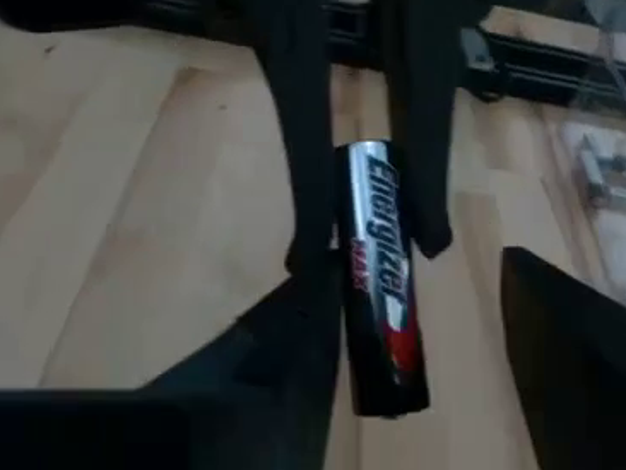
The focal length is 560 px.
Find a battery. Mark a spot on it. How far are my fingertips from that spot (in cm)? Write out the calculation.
Where the fingertips would meet: pixel (411, 272), depth ~ 10.9 cm
Battery: pixel (373, 235), depth ~ 10.1 cm
Forward = object depth - fingertip depth = 10.1 - 10.9 = -0.8 cm
Right of the fingertips ~ -0.8 cm
Down from the fingertips ~ -0.8 cm
Total distance = sqrt(forward**2 + right**2 + down**2) = sqrt((-0.8)**2 + (-0.8)**2 + (-0.8)**2) = 1.4 cm
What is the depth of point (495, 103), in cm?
46.7
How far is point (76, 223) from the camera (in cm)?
29.2
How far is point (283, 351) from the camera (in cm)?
6.7
